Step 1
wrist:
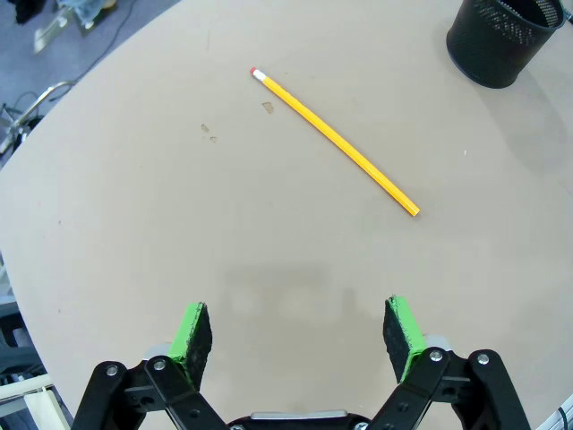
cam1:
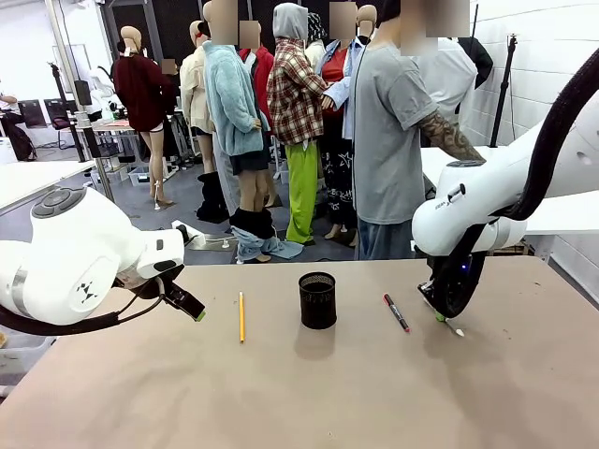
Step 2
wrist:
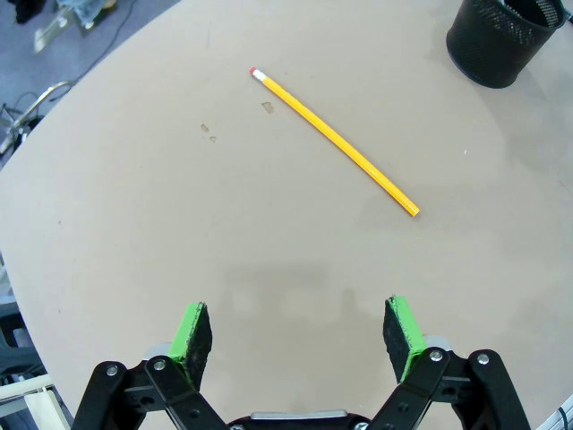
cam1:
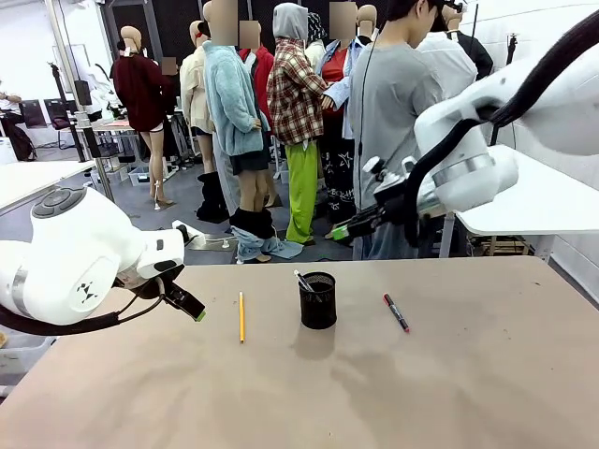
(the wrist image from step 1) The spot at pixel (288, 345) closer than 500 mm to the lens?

Yes.

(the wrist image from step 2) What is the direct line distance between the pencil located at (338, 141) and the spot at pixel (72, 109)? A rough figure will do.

298 mm.

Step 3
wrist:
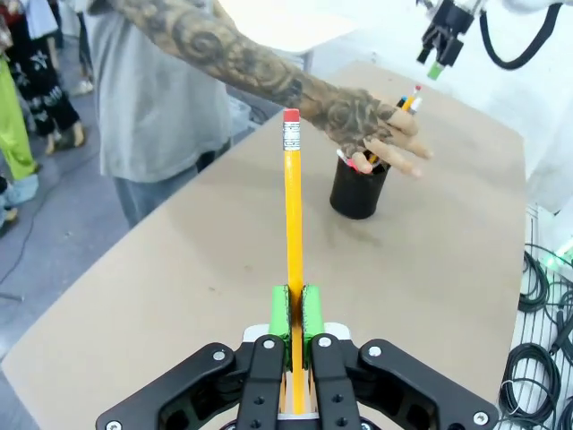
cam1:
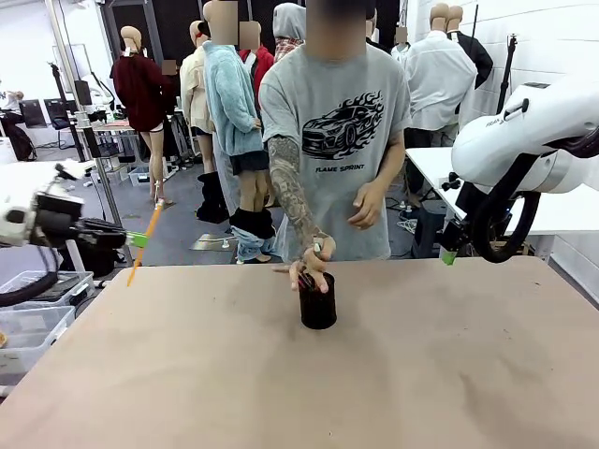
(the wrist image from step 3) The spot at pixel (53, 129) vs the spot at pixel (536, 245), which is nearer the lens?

The spot at pixel (536, 245).

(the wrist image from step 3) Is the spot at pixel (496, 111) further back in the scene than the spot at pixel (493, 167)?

Yes.

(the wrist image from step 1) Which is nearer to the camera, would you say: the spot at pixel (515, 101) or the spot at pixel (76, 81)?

The spot at pixel (515, 101).

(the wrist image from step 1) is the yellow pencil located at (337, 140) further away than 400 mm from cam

No.

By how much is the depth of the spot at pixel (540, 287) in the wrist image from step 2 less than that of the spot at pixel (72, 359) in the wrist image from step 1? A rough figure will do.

51 mm.

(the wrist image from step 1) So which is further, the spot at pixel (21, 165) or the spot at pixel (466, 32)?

The spot at pixel (21, 165).

